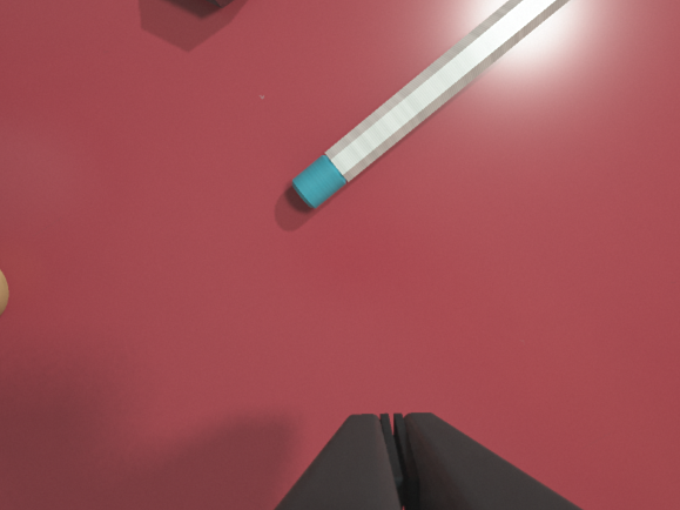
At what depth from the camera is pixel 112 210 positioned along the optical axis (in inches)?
7.69

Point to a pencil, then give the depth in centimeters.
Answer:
(438, 82), 18.0 centimeters

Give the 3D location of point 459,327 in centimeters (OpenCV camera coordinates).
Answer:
(3.7, 2.2, 20.1)

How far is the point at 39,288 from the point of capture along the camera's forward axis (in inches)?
7.82

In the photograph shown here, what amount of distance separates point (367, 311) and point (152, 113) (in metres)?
0.09

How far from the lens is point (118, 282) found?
0.20 meters

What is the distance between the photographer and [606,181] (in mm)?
195

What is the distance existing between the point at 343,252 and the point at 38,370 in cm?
10.3

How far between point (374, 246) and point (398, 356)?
36mm

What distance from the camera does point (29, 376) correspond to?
20.3cm

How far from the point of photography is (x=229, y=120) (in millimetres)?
191

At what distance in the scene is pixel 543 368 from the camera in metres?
0.20

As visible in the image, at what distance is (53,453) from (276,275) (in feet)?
0.30

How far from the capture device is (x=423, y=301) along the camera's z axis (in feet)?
0.66

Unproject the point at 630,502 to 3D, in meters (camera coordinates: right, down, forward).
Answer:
(0.094, 0.080, 0.210)
